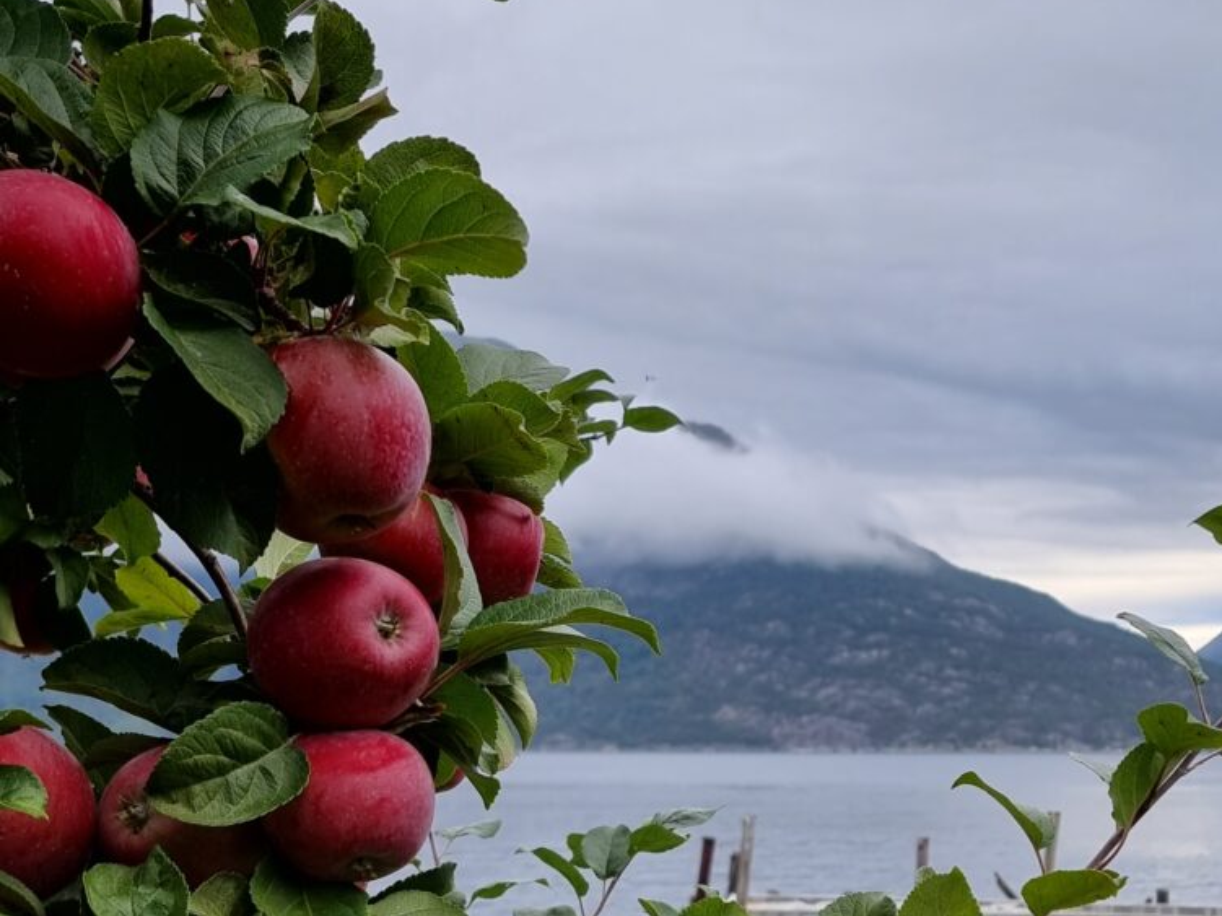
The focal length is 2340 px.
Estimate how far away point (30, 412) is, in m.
0.874
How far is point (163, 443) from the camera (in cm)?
88.2
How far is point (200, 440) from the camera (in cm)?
88.2
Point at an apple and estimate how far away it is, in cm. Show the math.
Location: (347, 440)
Opposite edges: (342, 335), (350, 537)
Apparent size = √((350 − 342)² + (537 − 335)²) = 202 px
Real size ≈ 7.6 cm
Distance = focal length × real size ÷ apparent size = 2340 × 7.6 ÷ 202 = 88.0 cm
